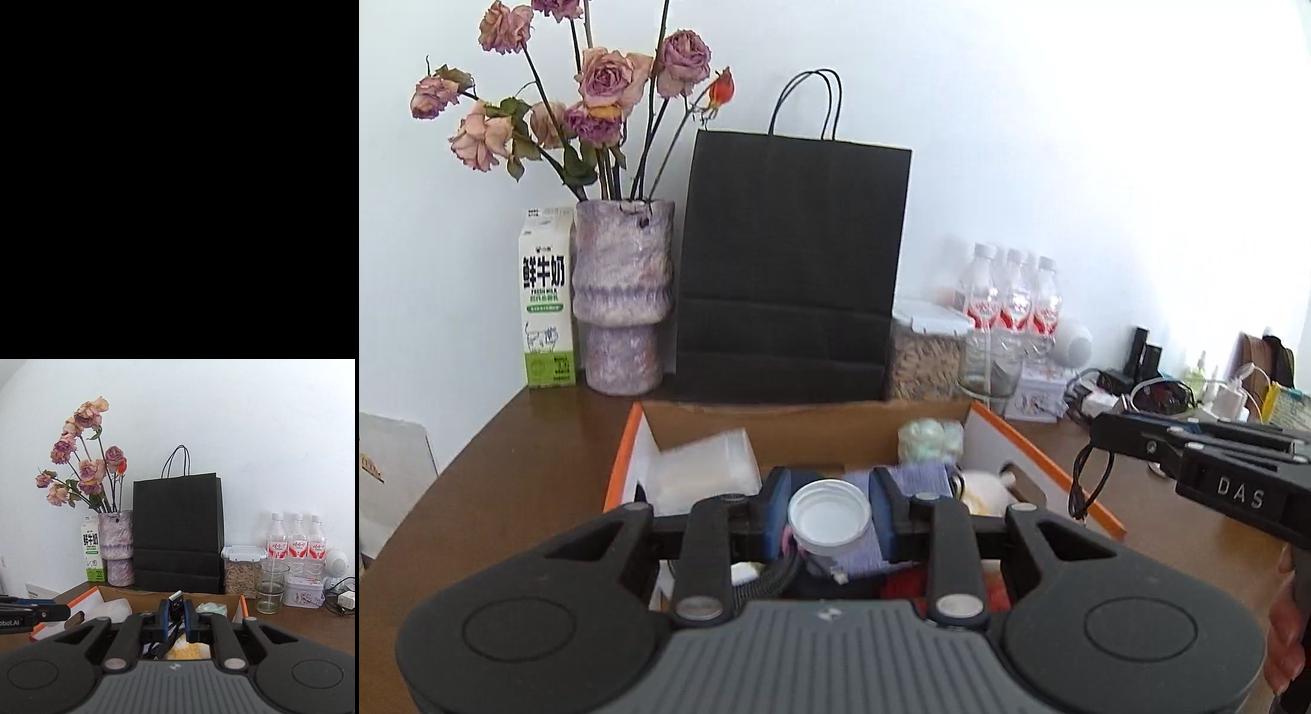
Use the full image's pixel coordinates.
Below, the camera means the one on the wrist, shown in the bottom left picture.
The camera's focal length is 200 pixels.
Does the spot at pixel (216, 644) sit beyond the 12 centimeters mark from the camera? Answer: No
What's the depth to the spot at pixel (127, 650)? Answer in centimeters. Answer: 6.0
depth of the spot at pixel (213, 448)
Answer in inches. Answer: 23.1
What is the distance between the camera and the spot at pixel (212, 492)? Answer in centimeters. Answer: 48.8
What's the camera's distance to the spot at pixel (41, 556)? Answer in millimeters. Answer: 949
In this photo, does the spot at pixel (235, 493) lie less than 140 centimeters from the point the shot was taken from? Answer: Yes
